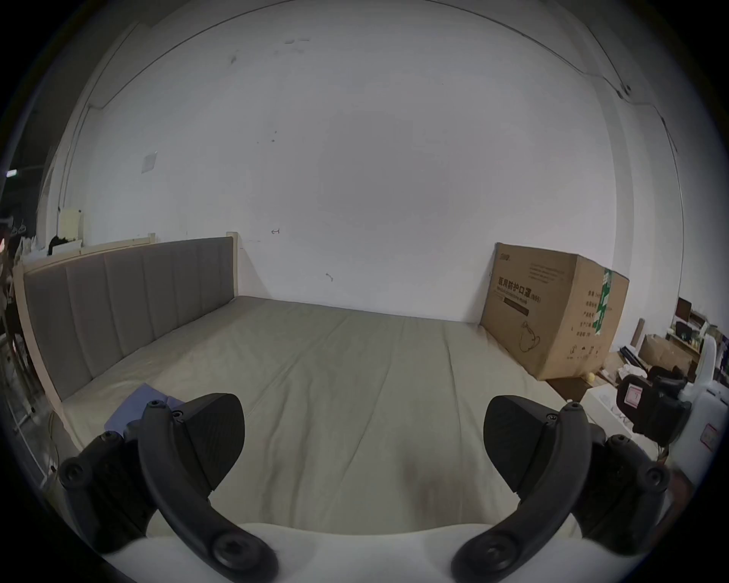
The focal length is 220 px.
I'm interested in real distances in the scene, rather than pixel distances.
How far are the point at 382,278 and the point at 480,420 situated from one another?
84.7cm

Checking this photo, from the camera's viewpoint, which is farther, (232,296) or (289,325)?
(232,296)

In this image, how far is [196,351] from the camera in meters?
0.57

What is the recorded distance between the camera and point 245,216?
3.574 feet

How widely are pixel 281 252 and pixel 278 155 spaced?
1.874 ft

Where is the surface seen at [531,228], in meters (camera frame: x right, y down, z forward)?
(1.020, -0.390, 1.025)

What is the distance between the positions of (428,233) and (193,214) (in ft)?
4.91

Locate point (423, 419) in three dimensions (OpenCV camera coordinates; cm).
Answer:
(14.3, 30.9, 45.3)

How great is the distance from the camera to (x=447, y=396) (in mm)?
541

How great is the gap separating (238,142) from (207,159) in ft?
0.87

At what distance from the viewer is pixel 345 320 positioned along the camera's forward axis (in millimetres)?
1027

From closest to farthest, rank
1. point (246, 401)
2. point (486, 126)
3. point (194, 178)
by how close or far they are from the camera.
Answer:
point (246, 401) < point (486, 126) < point (194, 178)

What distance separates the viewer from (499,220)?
1.03 metres

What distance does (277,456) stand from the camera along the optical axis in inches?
12.15

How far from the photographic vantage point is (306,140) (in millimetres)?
974

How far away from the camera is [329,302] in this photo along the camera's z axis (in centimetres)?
120.0

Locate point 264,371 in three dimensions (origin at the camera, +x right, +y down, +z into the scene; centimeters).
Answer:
(-29.3, 23.2, 56.2)

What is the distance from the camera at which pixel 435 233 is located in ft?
3.55

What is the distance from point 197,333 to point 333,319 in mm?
617

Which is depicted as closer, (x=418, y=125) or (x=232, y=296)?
(x=418, y=125)

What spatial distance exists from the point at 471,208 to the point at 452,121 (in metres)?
0.53

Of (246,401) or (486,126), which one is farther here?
(486,126)

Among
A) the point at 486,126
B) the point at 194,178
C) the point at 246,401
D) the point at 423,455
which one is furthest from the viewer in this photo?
the point at 194,178
